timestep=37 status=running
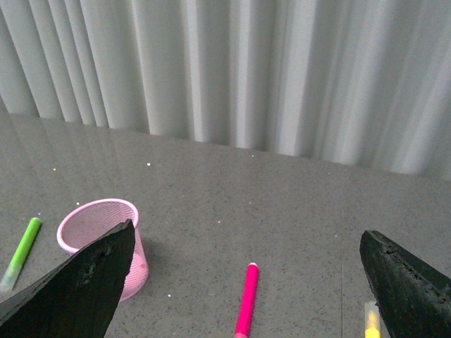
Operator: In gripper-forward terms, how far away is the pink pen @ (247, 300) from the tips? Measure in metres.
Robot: 0.141
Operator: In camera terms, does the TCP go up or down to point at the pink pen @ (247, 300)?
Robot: down
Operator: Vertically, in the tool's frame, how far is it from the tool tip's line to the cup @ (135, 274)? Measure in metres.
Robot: down by 0.218
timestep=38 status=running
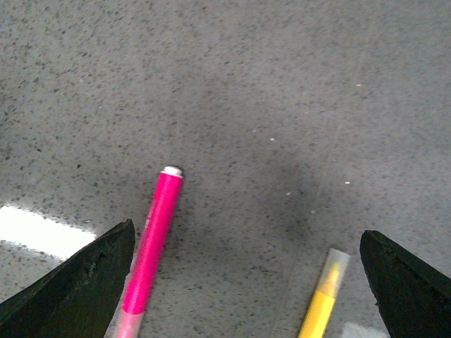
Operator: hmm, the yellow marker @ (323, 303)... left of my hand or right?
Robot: right
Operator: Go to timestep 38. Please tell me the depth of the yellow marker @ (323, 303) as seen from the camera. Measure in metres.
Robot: 0.208
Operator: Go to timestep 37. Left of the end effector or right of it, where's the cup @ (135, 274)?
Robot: left
